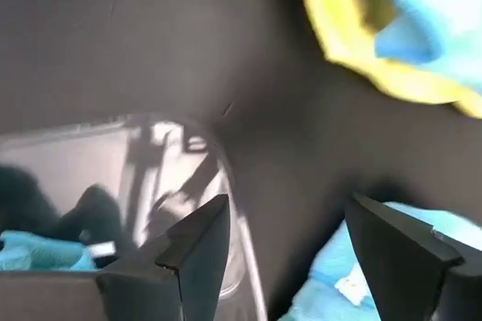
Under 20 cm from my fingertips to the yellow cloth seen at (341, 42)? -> Yes.
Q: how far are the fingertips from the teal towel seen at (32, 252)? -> About 15.6 cm.
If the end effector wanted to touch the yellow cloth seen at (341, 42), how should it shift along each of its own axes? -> Right: 4.0 cm / up: 6.1 cm / forward: 9.8 cm.
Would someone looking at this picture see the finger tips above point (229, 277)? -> Yes.
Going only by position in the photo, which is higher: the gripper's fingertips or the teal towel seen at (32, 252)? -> The gripper's fingertips.
